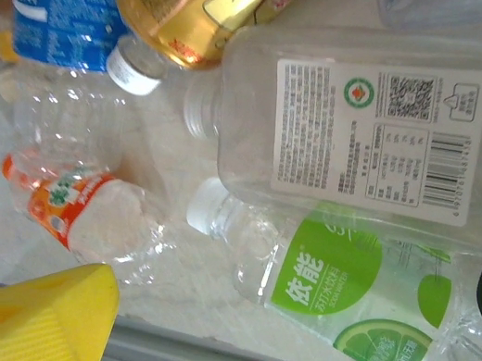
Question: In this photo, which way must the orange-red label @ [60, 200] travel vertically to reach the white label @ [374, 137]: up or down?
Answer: Up

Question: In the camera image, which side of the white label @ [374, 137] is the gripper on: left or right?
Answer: Left

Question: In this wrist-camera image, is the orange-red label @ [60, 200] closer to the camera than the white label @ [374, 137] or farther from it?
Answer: Farther

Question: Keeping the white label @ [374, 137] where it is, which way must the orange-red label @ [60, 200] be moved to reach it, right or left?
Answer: Right

